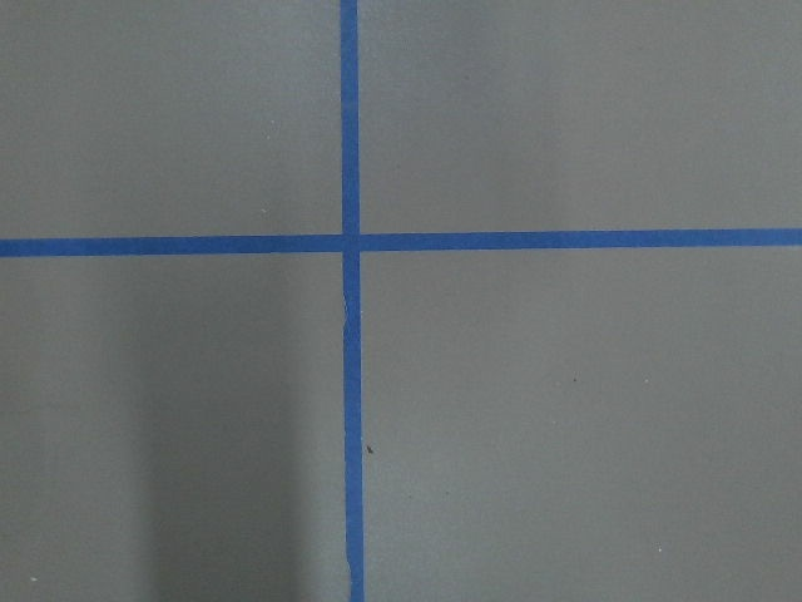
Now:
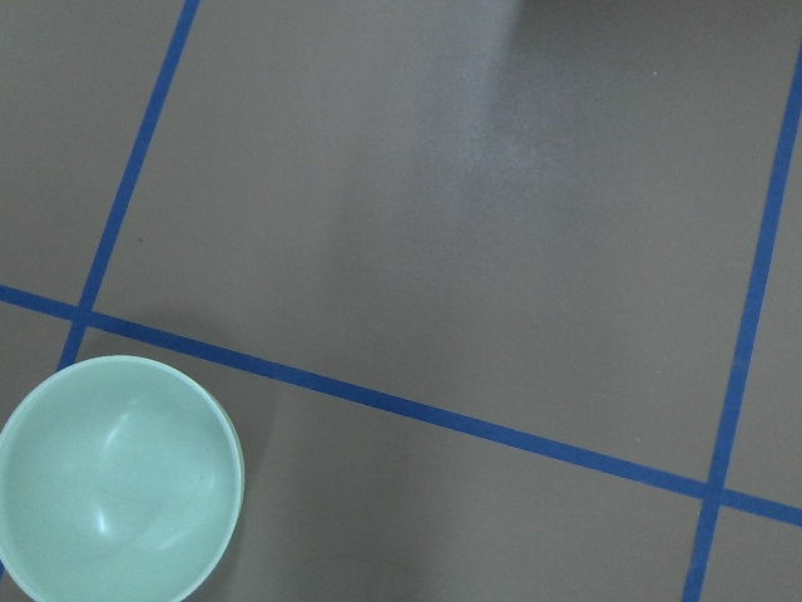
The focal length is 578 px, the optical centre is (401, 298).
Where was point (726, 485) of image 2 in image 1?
[360, 231]
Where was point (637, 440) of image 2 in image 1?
[263, 212]
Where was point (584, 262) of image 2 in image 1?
[164, 43]
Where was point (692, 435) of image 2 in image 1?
[317, 192]
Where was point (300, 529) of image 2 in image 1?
out of view
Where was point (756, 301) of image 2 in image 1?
[350, 38]
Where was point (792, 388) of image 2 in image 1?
[405, 117]
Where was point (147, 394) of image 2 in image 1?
out of view
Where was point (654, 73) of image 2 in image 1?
out of view
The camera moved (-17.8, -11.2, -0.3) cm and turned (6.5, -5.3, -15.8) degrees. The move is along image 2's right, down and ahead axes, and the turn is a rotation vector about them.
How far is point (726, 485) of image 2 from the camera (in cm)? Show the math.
In image 1: (360, 231)
Lens distortion: small
Corrected for the turn = (360, 231) rotated by (-6.5, 5.3, 15.8) degrees = (424, 295)
Parallax in x = 424 − 726 = -302 px
Pixels from centre = 424 − 401 = 23 px
Depth = (focal length × move right − pixels from centre × move ahead) / parallax = (578 × (-17.8) − 23 × (-0.3)) / (-302) = (-10288.4 − (-6.9)) / (-302) = -10281.5 / (-302) = 34.0 cm
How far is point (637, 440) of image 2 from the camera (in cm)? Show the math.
In image 1: (263, 212)
Lens distortion: small
Corrected for the turn = (263, 212) rotated by (-6.5, 5.3, 15.8) degrees = (338, 252)
Parallax in x = 338 − 637 = -299 px
Pixels from centre = 338 − 401 = -63 px
Depth = (focal length × move right − pixels from centre × move ahead) / parallax = (578 × (-17.8) − (-63) × (-0.3)) / (-299) = (-10288.4 − 18.9) / (-299) = -10307.3 / (-299) = 34.5 cm
